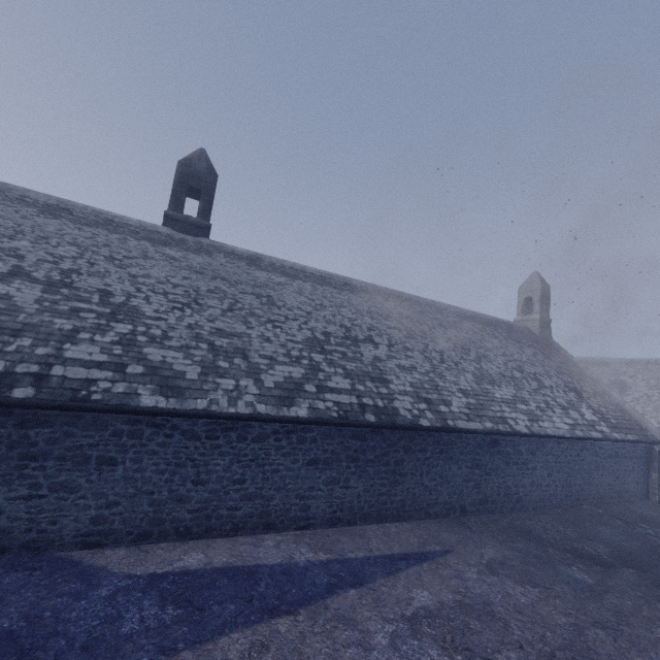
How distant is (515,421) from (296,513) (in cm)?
911

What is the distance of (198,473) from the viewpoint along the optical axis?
7.63 metres

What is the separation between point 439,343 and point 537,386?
5.46m

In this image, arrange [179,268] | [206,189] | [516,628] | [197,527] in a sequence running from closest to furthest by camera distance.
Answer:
[516,628] → [197,527] → [179,268] → [206,189]

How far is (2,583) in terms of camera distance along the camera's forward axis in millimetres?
5496

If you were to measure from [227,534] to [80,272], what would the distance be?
8314mm

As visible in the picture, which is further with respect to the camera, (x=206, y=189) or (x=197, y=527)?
(x=206, y=189)

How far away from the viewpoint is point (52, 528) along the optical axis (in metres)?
6.44

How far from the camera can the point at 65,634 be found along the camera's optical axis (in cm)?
470

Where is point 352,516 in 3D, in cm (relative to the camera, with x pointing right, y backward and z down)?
(62, -927, 523)

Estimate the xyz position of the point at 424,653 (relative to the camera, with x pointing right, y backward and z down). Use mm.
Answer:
(1490, -5211, 5105)

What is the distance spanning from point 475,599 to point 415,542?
217 cm

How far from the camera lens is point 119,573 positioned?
20.0 feet

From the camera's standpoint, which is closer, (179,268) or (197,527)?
(197,527)

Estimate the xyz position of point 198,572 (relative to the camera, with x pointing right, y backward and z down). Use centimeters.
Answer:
(-255, -641, 472)

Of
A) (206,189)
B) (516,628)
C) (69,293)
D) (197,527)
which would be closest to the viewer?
(516,628)

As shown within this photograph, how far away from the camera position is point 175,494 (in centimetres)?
740

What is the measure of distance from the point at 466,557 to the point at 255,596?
5470 millimetres

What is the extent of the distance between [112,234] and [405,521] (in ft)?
45.7

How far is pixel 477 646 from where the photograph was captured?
5.51 meters

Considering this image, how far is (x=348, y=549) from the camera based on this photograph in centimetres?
801

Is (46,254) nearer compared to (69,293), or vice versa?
(69,293)

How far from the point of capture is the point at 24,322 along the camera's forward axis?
751 centimetres
